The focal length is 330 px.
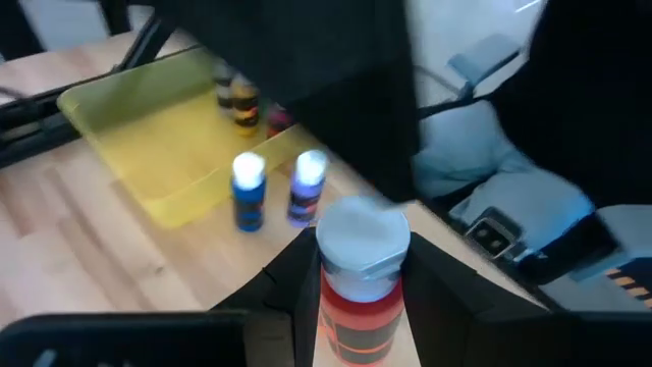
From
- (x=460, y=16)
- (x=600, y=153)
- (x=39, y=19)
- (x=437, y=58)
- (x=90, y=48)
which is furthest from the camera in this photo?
(x=437, y=58)

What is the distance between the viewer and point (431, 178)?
877 millimetres

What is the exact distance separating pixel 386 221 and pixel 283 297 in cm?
4.4

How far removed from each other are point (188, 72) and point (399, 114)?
45.5 cm

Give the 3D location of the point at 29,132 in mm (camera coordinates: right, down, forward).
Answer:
(-340, -62, 370)

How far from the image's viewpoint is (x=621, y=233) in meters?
0.58

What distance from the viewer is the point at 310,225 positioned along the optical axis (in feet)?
1.27

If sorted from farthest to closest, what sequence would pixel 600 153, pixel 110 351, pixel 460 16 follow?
1. pixel 460 16
2. pixel 600 153
3. pixel 110 351

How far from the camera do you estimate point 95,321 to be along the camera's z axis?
0.116 feet

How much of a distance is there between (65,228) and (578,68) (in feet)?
2.82

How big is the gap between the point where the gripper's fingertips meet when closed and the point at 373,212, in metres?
0.01

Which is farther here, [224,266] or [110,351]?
[224,266]

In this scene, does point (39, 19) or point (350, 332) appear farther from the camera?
point (39, 19)

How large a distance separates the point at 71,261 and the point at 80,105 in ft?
0.57

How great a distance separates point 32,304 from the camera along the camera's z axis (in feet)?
0.94

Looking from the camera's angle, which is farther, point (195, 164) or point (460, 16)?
point (460, 16)

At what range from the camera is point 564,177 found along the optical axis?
766 millimetres

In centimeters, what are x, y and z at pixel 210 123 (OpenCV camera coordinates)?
(-16.3, -8.6, 45.3)

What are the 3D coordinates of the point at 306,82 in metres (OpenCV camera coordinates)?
(-0.005, -0.021, 0.066)

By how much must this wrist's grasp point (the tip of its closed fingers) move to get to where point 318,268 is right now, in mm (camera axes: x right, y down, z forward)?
(-13, 3, -19)

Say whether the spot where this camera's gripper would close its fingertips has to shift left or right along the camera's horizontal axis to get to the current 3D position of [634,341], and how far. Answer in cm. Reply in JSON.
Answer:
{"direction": "right", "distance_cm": 2.3}

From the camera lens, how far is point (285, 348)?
0.188 ft

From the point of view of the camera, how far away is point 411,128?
69 millimetres

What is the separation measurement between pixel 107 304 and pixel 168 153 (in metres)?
0.19

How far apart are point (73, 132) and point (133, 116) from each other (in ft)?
0.22

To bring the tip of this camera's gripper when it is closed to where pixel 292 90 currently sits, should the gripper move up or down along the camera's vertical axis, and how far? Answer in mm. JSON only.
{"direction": "up", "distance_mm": 39}

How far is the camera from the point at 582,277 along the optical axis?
0.76m
